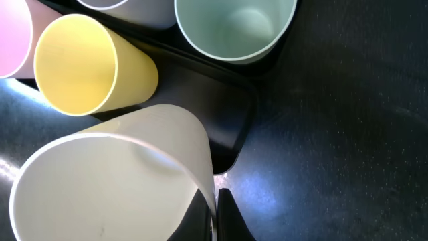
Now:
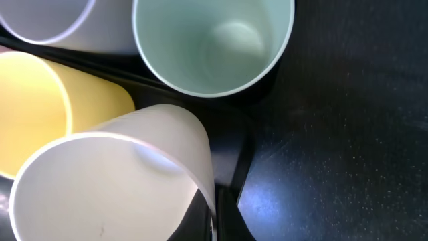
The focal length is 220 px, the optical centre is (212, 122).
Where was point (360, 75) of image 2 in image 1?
[351, 63]
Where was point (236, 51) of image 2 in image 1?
[249, 34]
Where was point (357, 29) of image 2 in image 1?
[353, 24]
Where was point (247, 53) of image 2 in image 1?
[258, 37]
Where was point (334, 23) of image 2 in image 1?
[334, 17]
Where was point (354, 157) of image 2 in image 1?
[338, 132]
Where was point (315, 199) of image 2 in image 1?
[303, 165]
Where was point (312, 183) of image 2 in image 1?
[301, 151]
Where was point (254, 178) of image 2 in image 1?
[253, 143]
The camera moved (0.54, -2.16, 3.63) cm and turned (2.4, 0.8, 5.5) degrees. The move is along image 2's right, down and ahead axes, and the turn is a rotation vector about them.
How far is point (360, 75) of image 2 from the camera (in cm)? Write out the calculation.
In image 1: (351, 63)
Lens distortion: small
With the camera's turn undone = (351, 63) rotated by (-2.4, -0.8, -5.5) degrees = (339, 61)
Shift in x = 339 - 360 = -21 px
Pixels from centre = 339 - 212 = 127 px
Depth = (focal length * move right - pixels from centre * move ahead) / shift = (220 * 0.54 - 127 * 3.63) / (-21) = (118.8 - 461.01) / (-21) = -342.21 / (-21) = 16.3 cm
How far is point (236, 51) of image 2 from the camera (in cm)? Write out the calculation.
In image 1: (249, 34)
Lens distortion: small
With the camera's turn undone = (249, 34) rotated by (-2.4, -0.8, -5.5) degrees = (237, 42)
Shift in y = 42 - 51 = -9 px, too small to triangulate
Estimated depth: about 18.4 cm
